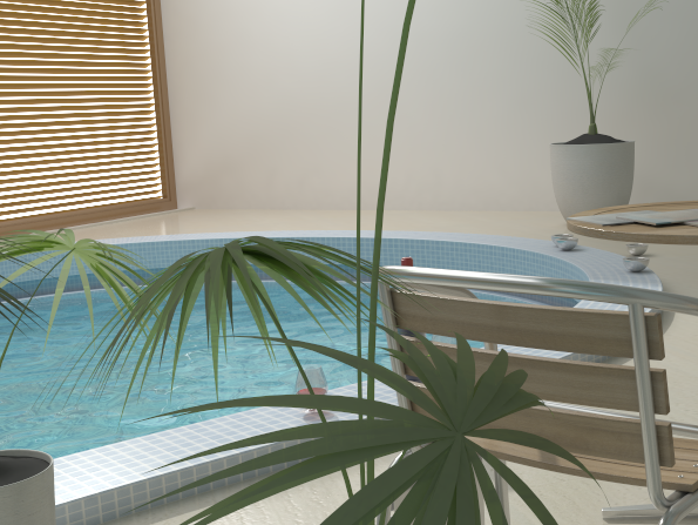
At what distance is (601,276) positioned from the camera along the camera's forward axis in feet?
17.3

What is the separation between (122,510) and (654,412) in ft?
5.18

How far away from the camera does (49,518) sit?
6.90ft

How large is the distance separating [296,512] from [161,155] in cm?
887

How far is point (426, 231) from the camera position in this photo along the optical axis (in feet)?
24.7

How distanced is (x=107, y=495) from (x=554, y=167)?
590cm

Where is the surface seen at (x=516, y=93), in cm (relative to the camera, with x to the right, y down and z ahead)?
(150, -151, 920)

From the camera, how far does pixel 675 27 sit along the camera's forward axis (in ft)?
27.6

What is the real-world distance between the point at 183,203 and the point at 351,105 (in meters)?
2.31

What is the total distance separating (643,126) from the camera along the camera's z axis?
8.68 meters

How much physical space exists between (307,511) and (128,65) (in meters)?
9.02

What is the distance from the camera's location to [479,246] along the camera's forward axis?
6.80m

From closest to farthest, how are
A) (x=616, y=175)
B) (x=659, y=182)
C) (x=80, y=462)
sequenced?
(x=80, y=462)
(x=616, y=175)
(x=659, y=182)

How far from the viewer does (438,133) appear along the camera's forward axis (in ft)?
31.6

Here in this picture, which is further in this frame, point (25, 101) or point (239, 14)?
point (239, 14)

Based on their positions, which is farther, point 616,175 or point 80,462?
point 616,175

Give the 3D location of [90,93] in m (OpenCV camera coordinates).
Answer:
(-2.52, -1.66, 10.52)

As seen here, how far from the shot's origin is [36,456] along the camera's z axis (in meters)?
2.20

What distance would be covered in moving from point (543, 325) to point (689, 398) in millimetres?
1928

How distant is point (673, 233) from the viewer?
205 cm

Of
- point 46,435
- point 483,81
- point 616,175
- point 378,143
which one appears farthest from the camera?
point 378,143

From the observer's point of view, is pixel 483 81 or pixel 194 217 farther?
pixel 194 217

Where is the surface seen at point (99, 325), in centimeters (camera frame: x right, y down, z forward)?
(-152, 39, 651)
